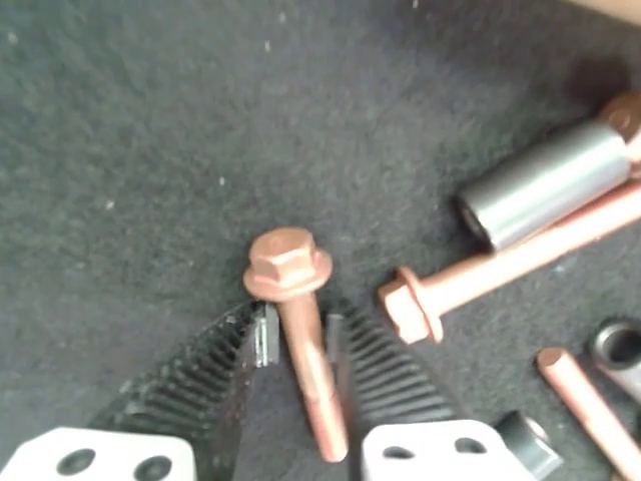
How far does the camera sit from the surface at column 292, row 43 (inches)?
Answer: 4.2 inches
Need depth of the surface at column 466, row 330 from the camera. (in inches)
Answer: 5.5 inches
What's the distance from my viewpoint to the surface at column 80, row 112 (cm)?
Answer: 10.9 centimetres
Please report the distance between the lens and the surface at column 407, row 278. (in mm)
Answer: 125 millimetres
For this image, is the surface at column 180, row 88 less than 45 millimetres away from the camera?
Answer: no
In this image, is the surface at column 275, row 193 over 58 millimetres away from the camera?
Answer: yes
